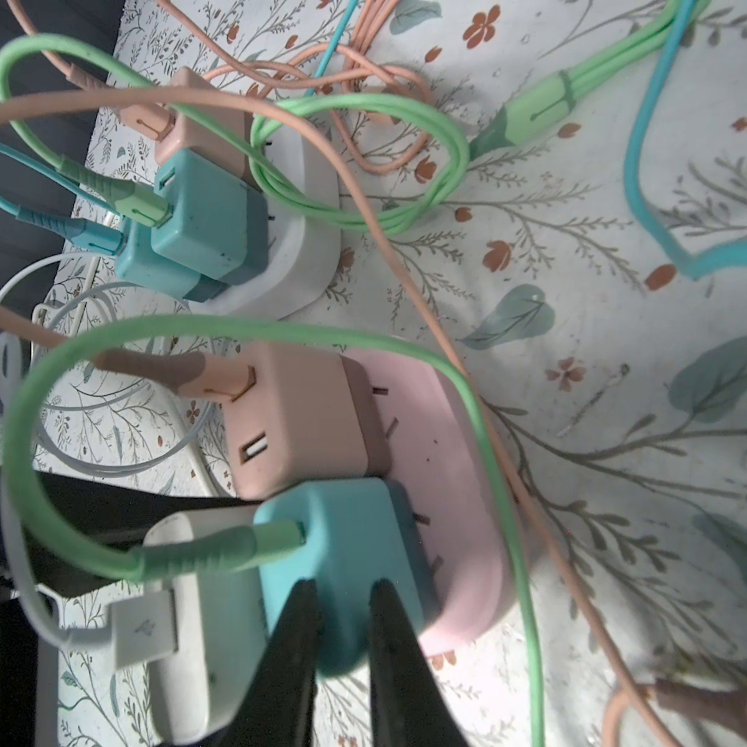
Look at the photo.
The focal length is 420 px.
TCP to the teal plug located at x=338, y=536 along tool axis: 9 mm
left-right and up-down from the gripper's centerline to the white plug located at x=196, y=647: left 33 mm, down 9 mm
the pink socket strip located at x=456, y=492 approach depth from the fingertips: 33 mm
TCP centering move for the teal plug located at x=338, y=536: left 1 mm, up 10 mm
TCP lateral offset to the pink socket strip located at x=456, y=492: right 34 mm
